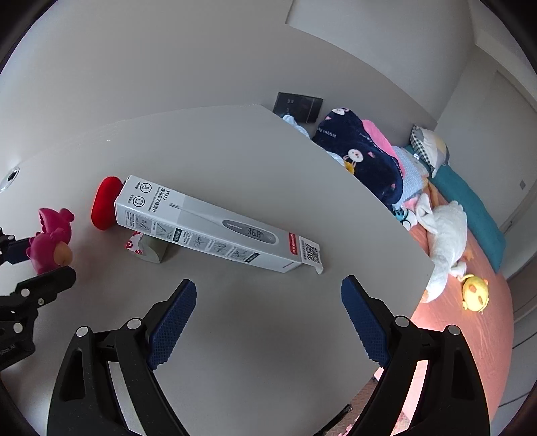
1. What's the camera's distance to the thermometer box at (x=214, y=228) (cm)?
13.2 cm
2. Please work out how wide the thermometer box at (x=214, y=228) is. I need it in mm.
34 mm
